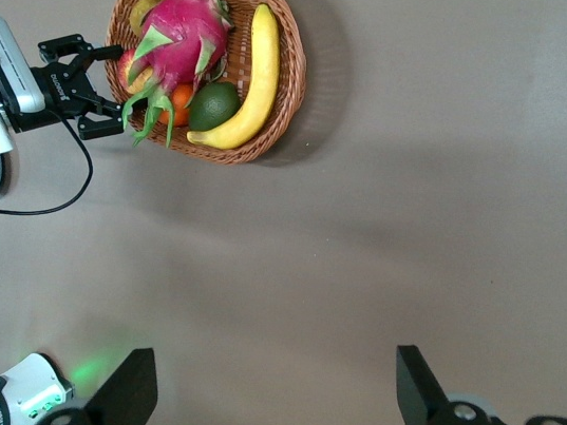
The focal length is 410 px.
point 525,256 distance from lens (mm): 445
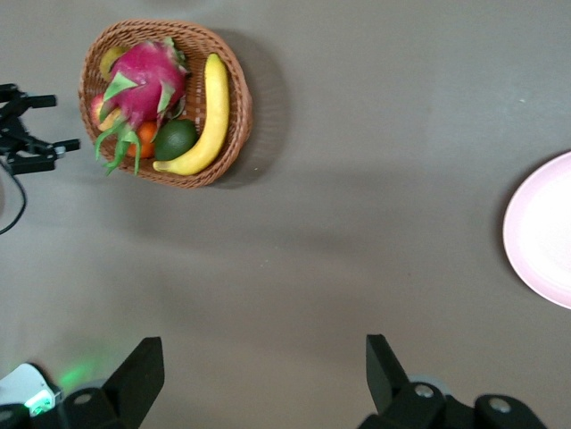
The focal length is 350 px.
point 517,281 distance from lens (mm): 447
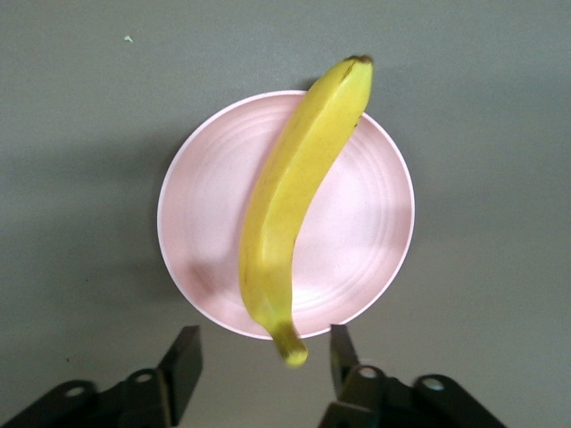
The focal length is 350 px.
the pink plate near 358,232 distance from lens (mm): 286
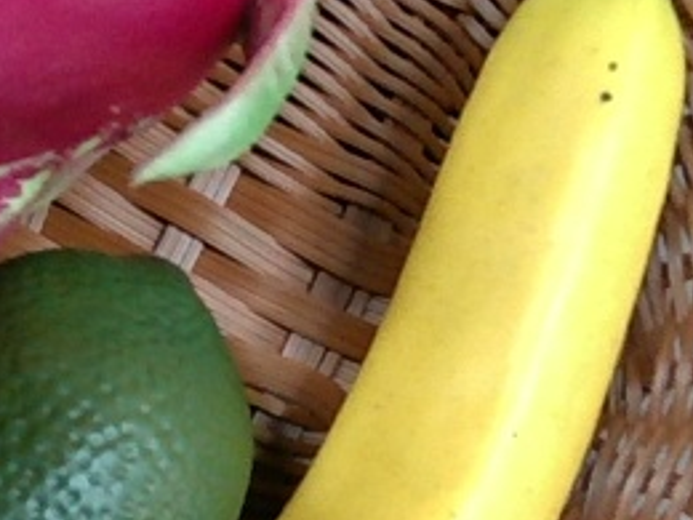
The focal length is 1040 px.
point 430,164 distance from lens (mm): 226
